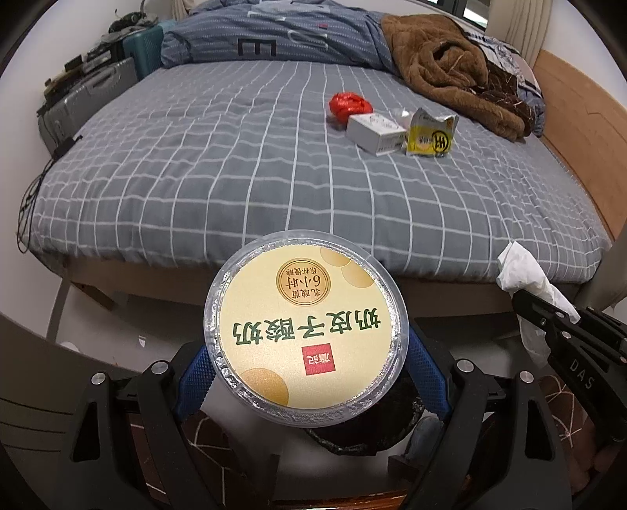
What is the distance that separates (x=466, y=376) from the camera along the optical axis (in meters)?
0.064

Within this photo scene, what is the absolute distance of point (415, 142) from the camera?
0.340 m

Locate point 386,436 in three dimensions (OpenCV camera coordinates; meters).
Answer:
(0.143, 0.339, 0.350)

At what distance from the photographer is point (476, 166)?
379 mm

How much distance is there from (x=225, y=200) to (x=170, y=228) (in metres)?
0.080

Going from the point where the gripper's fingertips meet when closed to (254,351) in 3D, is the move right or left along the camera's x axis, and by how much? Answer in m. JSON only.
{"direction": "left", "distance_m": 0.021}

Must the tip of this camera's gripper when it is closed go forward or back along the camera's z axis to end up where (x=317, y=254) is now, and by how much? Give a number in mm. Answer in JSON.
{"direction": "back", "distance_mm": 22}

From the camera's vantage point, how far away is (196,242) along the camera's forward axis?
26.5 cm

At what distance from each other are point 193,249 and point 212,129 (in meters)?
0.217

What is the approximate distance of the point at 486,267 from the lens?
0.939 ft

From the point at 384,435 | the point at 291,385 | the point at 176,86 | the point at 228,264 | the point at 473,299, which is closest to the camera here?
the point at 291,385

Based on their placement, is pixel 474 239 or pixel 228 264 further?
pixel 474 239

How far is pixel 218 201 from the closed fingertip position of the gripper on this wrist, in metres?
0.198

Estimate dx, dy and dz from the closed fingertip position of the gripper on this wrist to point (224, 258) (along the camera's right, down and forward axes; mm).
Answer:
(-102, -34, 142)

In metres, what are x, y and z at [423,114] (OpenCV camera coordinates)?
(0.177, -0.225, 0.300)

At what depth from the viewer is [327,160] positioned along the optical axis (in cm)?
31.1

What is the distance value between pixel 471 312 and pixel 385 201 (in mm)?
407

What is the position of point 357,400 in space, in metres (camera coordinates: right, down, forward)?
(0.018, 0.054, 0.078)

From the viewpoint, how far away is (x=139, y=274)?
0.354 meters

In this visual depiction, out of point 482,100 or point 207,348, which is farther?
point 482,100

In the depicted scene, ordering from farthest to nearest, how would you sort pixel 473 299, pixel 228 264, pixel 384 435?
1. pixel 473 299
2. pixel 384 435
3. pixel 228 264

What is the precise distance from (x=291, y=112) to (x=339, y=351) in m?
0.437

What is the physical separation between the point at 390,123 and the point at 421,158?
78 millimetres

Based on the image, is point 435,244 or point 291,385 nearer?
point 291,385

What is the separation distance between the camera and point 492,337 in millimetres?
707

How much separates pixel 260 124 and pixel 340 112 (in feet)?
0.445

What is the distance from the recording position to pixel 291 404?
2.95 inches
